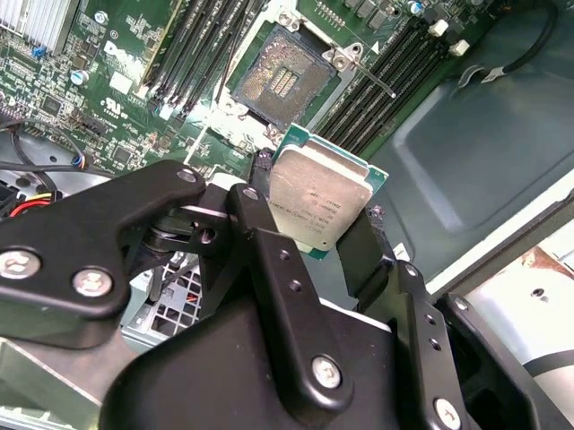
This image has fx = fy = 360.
1. What is the distance between the camera and the surface at 346,58? I need it in m.
0.241
2. Can you tell if the surface at 284,140 is closer to the camera than the surface at 202,188?
no
3. What's the distance to the surface at 536,328 from the camera position? I need it in m.
0.334
4. Report the depth value at the surface at 397,176. I need it in m.
0.244
